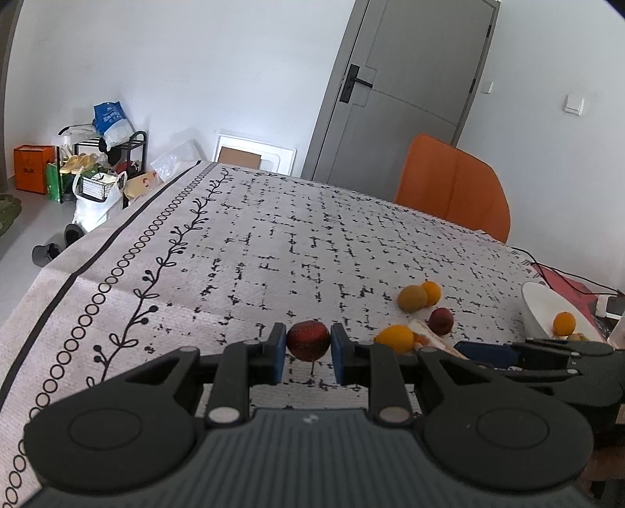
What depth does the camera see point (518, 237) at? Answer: About 1047 mm.
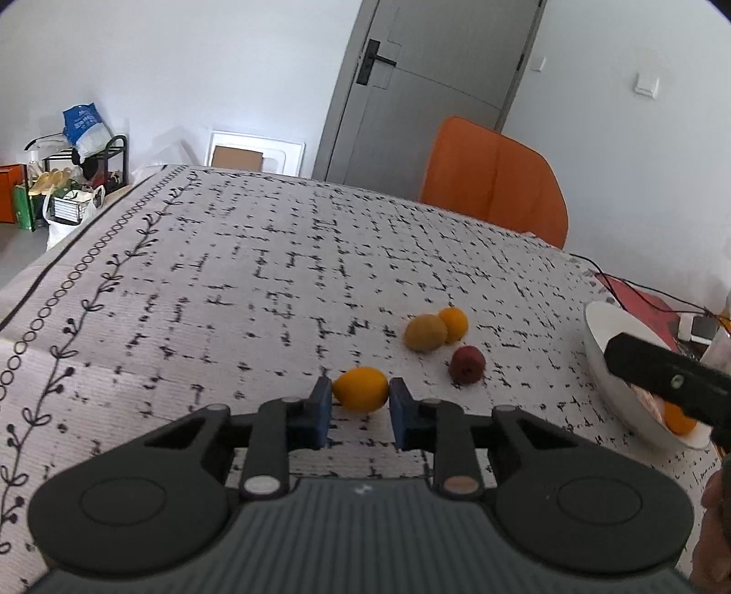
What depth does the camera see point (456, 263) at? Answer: About 350 mm.
